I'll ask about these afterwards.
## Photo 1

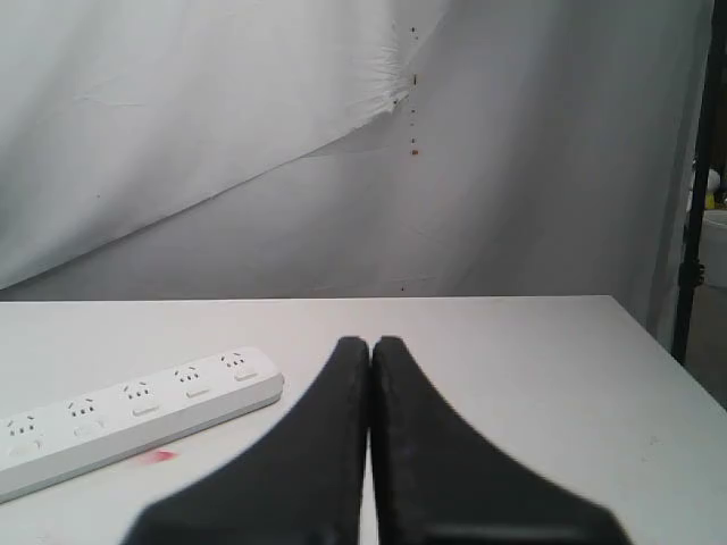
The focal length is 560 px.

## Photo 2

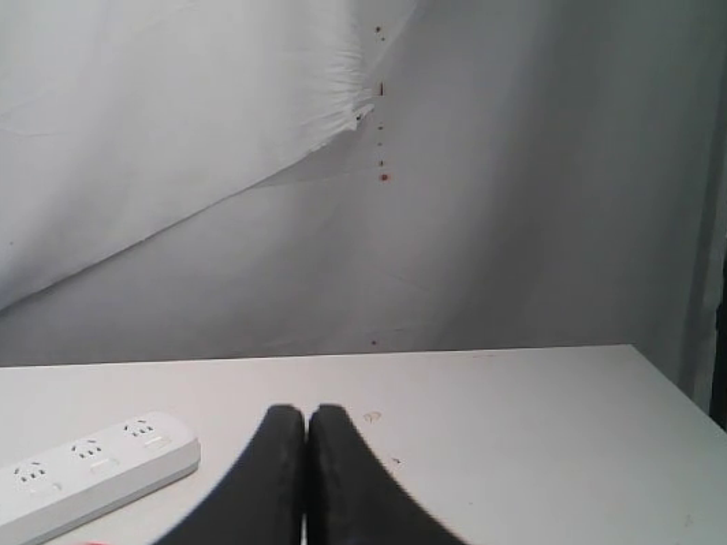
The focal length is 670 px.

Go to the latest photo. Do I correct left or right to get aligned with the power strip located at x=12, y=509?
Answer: Left.
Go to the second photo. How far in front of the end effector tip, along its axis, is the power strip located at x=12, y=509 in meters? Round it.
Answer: 0.27 m.
